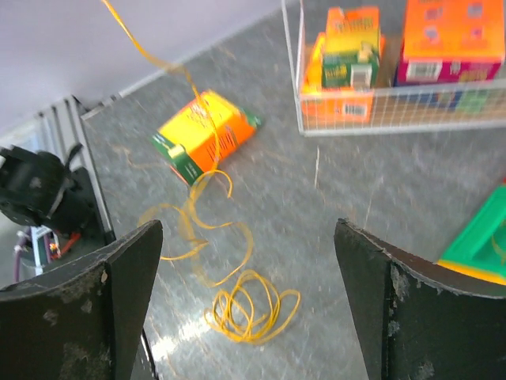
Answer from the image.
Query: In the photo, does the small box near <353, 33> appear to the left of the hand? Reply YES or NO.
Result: NO.
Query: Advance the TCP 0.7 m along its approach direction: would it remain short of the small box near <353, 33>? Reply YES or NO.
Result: NO.
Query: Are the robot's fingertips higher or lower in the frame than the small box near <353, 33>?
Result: Lower.
